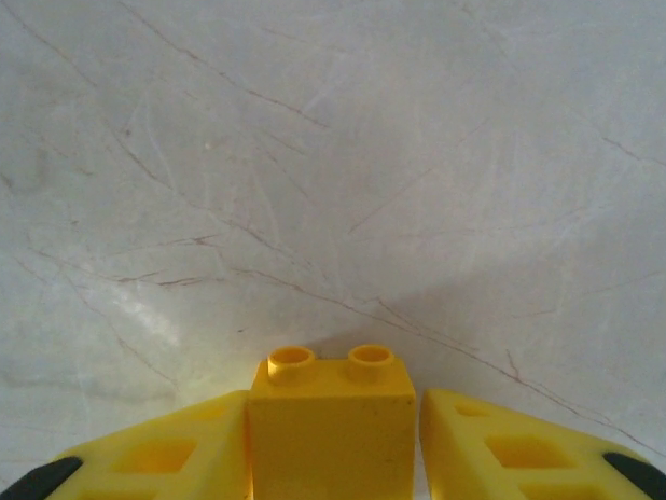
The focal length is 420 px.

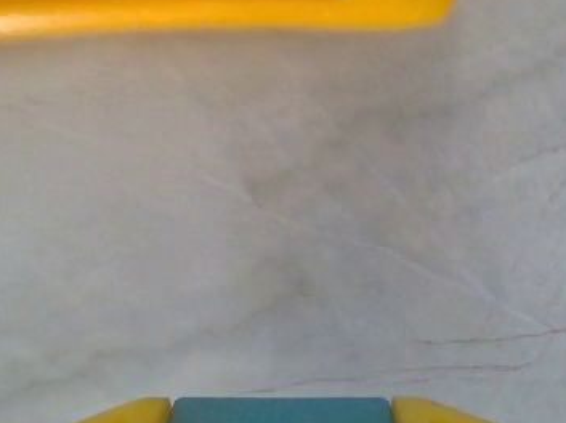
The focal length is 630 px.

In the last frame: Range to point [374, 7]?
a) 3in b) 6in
a

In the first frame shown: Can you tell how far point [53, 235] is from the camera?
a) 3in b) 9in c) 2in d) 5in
a

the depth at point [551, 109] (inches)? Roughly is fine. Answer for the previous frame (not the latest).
3in

